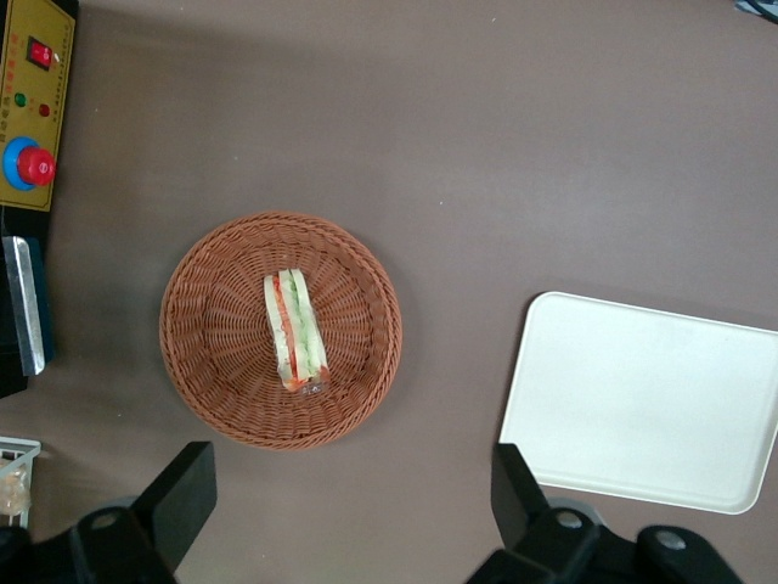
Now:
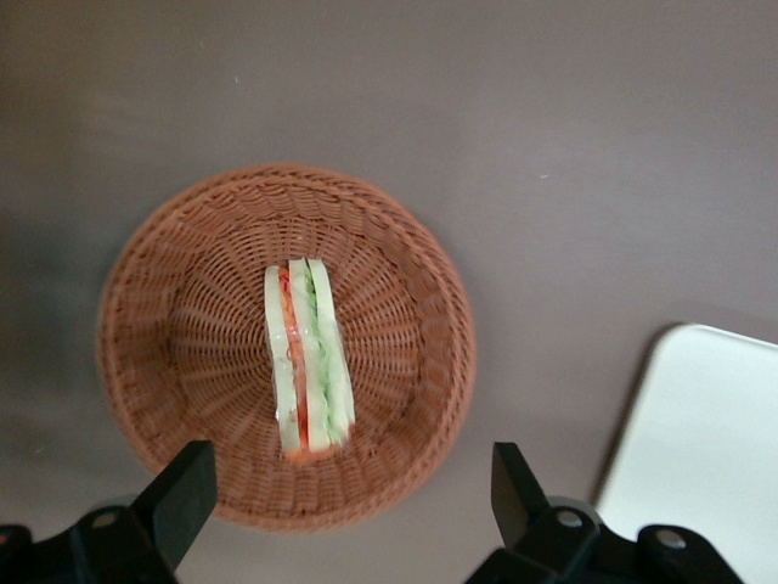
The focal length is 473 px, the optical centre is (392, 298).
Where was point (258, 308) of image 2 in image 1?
[261, 304]
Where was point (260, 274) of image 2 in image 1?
[261, 281]
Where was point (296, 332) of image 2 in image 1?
[286, 314]
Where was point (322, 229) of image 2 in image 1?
[299, 249]
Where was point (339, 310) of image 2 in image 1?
[314, 301]
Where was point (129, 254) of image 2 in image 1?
[178, 275]
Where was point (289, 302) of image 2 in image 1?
[281, 297]
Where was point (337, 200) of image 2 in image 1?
[305, 230]
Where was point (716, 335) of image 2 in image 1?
[568, 298]
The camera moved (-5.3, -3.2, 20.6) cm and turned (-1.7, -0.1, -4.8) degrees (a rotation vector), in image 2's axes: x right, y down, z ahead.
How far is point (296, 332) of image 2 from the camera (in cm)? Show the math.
In image 1: (286, 314)
Lens distortion: small
With the camera's turn undone = (286, 314) rotated by (1.7, 0.1, 4.8) degrees = (287, 291)
Shift in y = 291 - 332 = -41 px
Pixels from centre = 291 - 298 = -7 px
Depth = (focal length * move down - pixels from centre * move ahead) / shift = (473 * (-3.2) - (-7) * 20.6) / (-41) = (-1513.6 - (-144.2)) / (-41) = -1369.4 / (-41) = 33.4 cm
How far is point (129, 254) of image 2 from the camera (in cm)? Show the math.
In image 1: (178, 275)
Lens distortion: small
With the camera's turn undone = (178, 275) rotated by (1.7, 0.1, 4.8) degrees = (182, 243)
Shift in x = 182 - 129 = 53 px
Pixels from centre = 182 - 392 = -210 px
Depth = (focal length * move right - pixels from centre * move ahead) / shift = (473 * (-5.3) - (-210) * 20.6) / 53 = (-2506.9 - (-4326)) / 53 = 1819.1 / 53 = 34.3 cm
